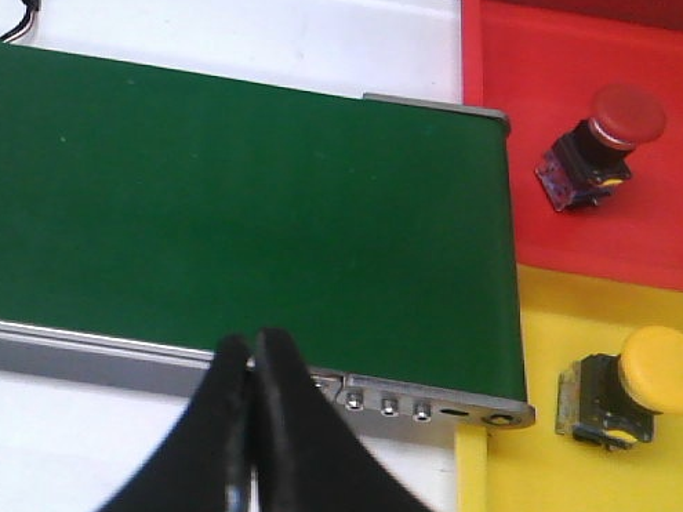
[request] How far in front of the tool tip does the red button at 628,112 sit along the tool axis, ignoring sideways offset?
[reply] 25.4 cm
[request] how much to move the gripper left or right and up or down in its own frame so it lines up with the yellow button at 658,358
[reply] right 16.7 cm, then down 9.2 cm
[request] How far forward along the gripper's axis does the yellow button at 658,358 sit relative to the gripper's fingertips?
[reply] 14.9 cm
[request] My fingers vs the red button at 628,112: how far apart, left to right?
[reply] right 19.2 cm
